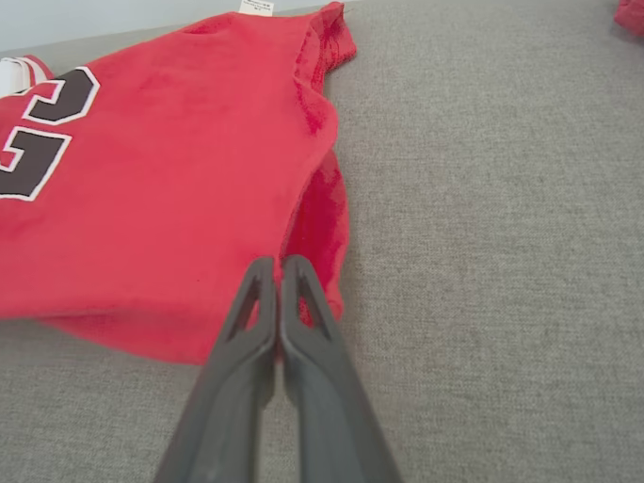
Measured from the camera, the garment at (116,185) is 8.4 in away.
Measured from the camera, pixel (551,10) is 13.0 in away.
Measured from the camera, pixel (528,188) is 8.2 in away.
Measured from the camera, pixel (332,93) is 11.0 in away.
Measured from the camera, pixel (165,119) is 9.4 in away.
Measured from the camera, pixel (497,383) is 6.2 in away.
